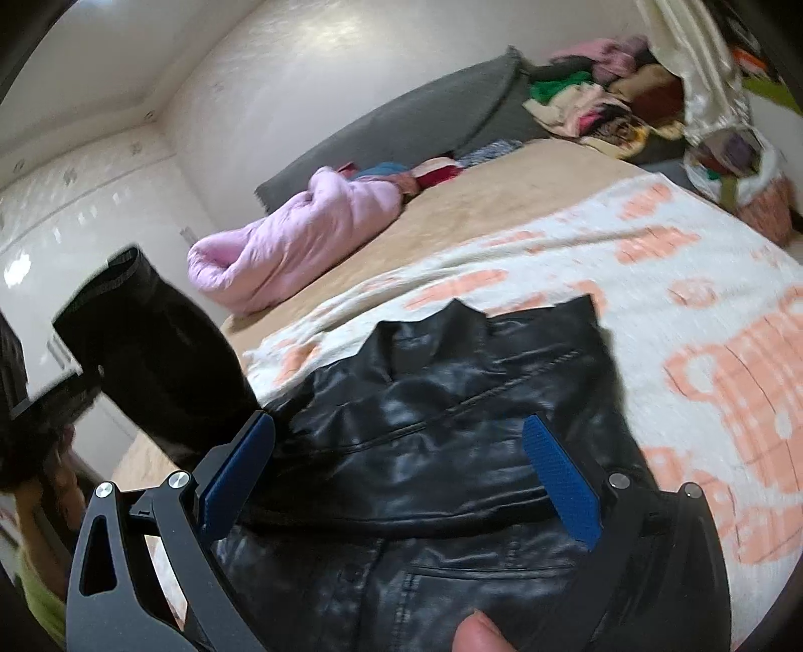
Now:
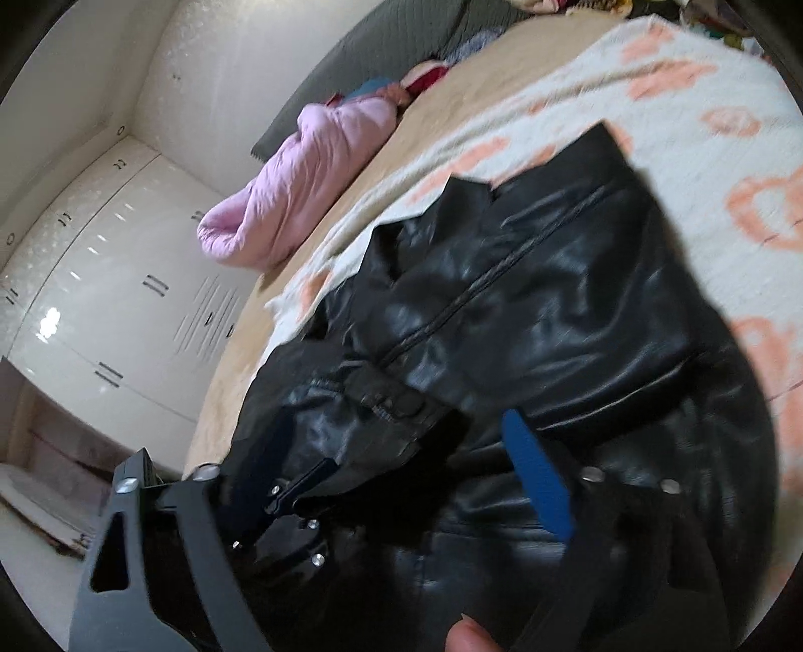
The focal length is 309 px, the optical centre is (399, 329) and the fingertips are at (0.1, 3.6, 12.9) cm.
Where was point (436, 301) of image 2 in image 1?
[432, 407]
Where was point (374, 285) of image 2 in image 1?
[372, 377]
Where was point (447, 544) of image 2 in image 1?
[426, 583]
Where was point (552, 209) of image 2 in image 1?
[537, 359]
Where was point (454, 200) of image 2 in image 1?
[456, 324]
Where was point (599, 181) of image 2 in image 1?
[576, 345]
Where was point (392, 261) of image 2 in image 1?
[389, 358]
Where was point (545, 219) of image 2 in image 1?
[531, 365]
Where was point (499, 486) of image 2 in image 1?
[469, 545]
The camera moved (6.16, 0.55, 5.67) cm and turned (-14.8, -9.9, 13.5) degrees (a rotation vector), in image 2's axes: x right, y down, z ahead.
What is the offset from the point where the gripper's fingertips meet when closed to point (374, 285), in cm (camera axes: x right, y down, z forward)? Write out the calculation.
Same point in image 1: (372, 377)
Lens distortion: small
With the camera's turn undone = (372, 377) rotated by (14.8, 9.9, -13.5) degrees = (428, 296)
Parallax in x = 428 - 374 = 54 px
Pixels from centre = 428 - 399 = 29 px
Depth = (focal length * move right - pixels from centre * move ahead) / parallax = (309 * 6.16 - 29 * 5.67) / 54 = (1903.44 - 164.43) / 54 = 1739.01 / 54 = 32.2 cm
Right of the camera = (x - centre x) * depth / focal length = (374 - 399) * 32.2 / 309 = -2.6 cm
Down from the camera = (y - centre y) * depth / focal length = (285 - 329) * 32.2 / 309 = -4.6 cm
From the fingertips = (right, down, depth) - fingertips = (-2.6, -4.6, 32.2) - (0.1, 3.6, 12.9) = (-2.7, -8.2, 19.3) cm
Is that point where the fingertips would close? no
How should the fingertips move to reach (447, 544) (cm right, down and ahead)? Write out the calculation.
Same point in image 1: (426, 583)
Lens distortion: too large to triangulate
Depth: about 13.5 cm
Right of the camera: about 2.6 cm
Down from the camera: about 11.5 cm
From the fingertips = (right, down, depth) - fingertips = (2.6, 11.5, 13.5) - (0.1, 3.6, 12.9) = (2.5, 7.9, 0.6) cm
Is that point where the fingertips would close? no
